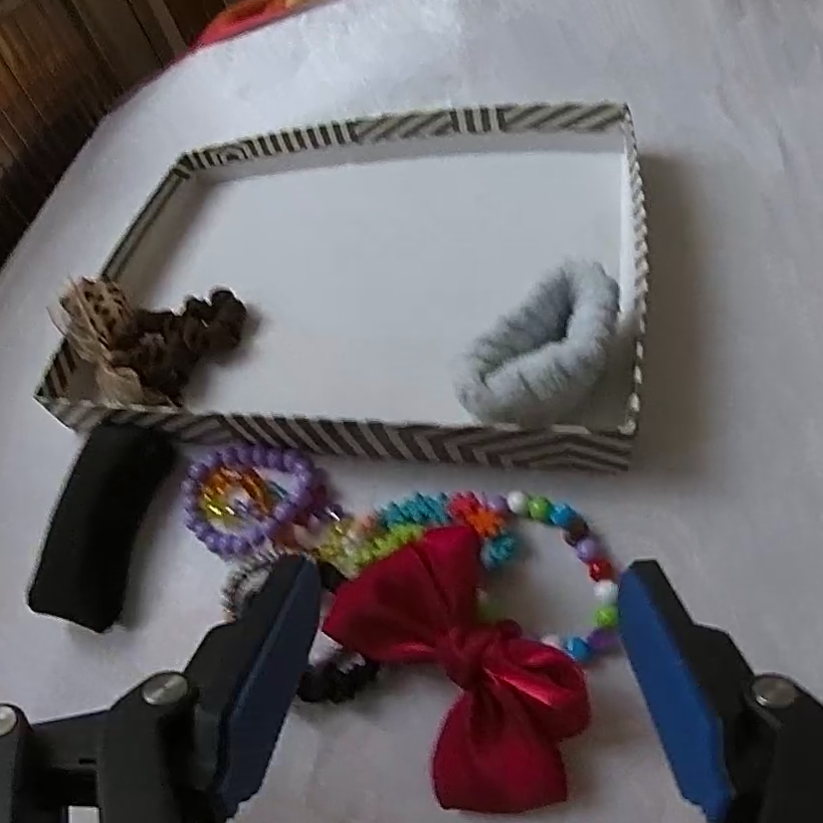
> If a vertical line swept across the image from right to left, which would it hit last: the pale blue scrunchie at 541,345 or the leopard-print bow at 99,320?
the leopard-print bow
> If the robot finishes with the black clip and moves on to the pale blue scrunchie at 541,345, is its sideways motion in the image to the right or left?
right
> Would the horizontal pixel coordinate of the centre be smaller than that of the black clip?
no
> Would the centre of the photo get closer to the brown scrunchie at 193,320 if the brown scrunchie at 193,320 were nudged slightly leftward?
no
> Considering only the red bow at 492,679 and the brown scrunchie at 193,320, is the brown scrunchie at 193,320 in the foreground or the background?
the background
